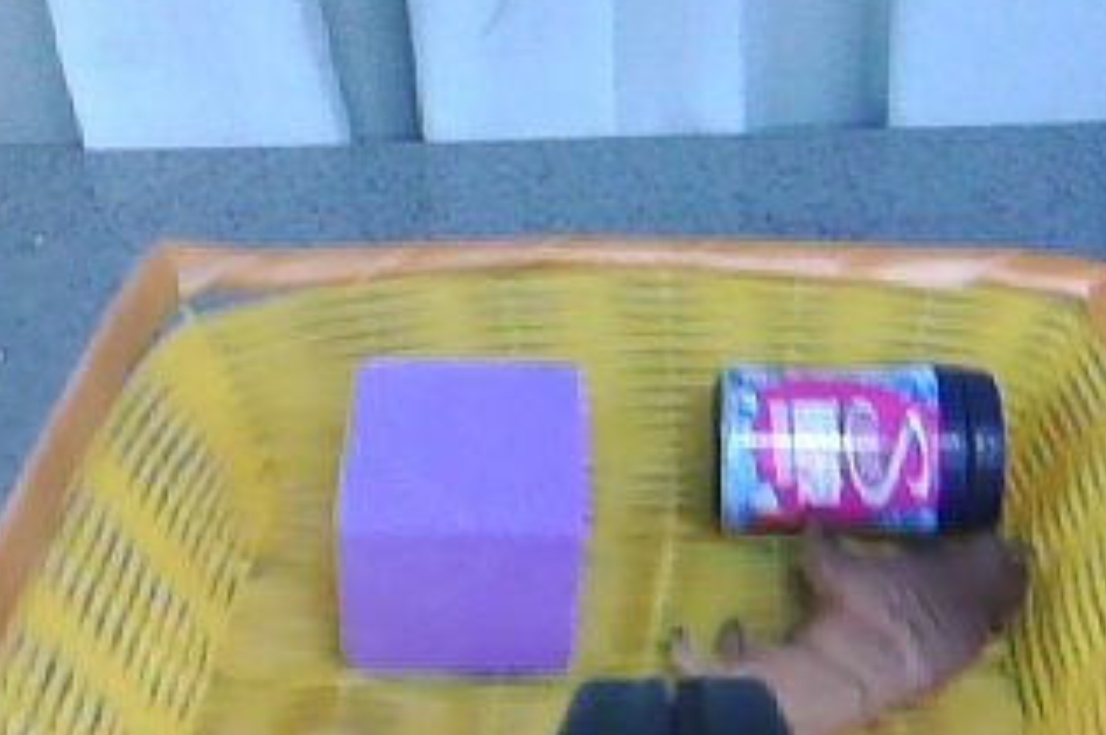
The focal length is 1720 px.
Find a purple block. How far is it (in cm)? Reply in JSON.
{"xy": [467, 453], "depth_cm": 43.4}
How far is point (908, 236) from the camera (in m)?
0.62
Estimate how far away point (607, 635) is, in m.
0.47
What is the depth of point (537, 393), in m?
0.45
